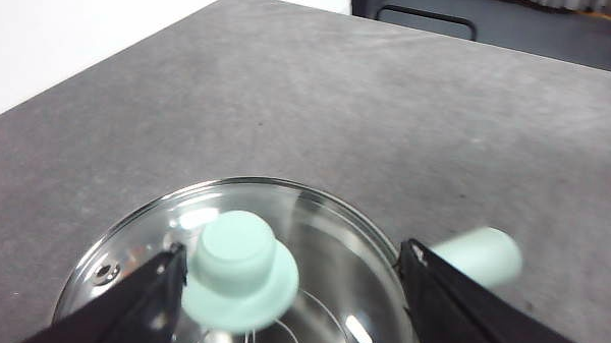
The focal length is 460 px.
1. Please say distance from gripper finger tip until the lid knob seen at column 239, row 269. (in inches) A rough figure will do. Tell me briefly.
Something like 2 in.
